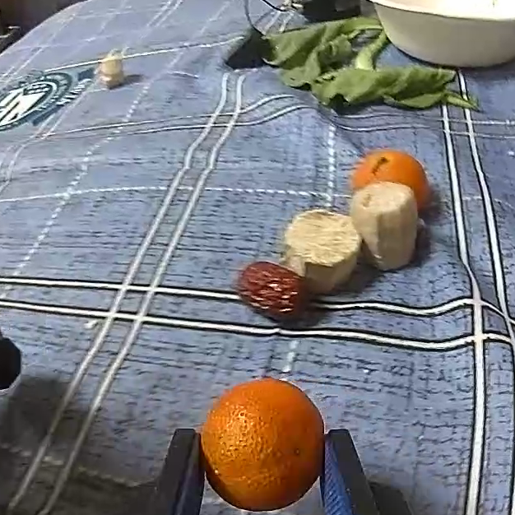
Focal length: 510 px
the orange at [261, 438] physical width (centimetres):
2.8
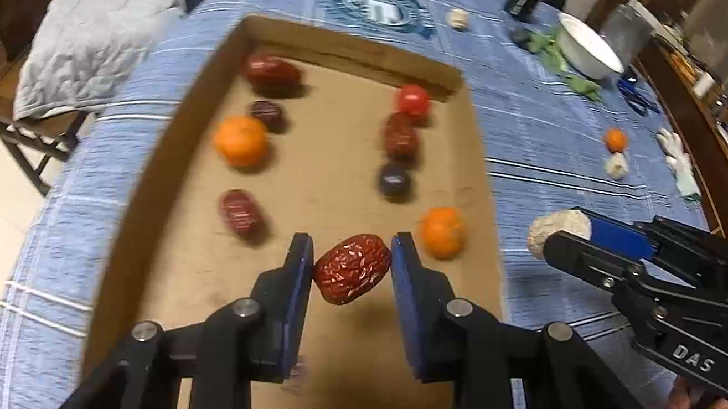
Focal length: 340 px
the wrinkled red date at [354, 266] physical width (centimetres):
1.9
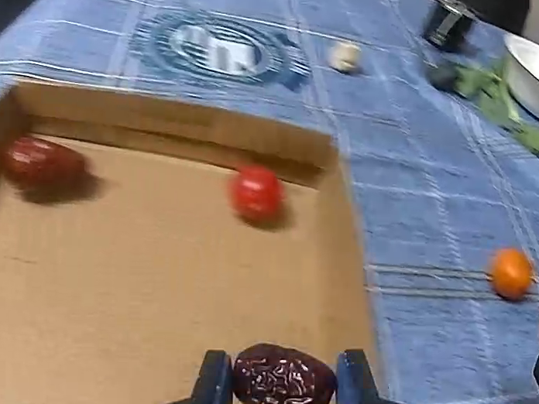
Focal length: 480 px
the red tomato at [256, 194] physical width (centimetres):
2.7
